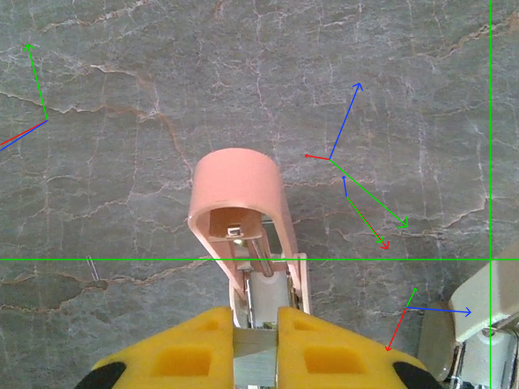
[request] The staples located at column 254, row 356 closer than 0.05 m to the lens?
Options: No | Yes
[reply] No
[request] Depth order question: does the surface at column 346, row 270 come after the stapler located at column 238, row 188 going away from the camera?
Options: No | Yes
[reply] Yes
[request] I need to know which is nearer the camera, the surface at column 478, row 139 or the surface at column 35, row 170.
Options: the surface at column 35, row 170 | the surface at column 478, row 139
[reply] the surface at column 478, row 139
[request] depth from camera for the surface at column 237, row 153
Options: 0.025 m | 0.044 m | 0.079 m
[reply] 0.079 m
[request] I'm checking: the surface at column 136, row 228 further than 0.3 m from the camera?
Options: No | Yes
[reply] No
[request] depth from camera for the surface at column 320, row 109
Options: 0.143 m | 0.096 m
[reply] 0.143 m
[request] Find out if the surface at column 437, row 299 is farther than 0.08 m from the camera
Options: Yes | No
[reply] Yes
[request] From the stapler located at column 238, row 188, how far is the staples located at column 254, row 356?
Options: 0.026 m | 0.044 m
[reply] 0.044 m
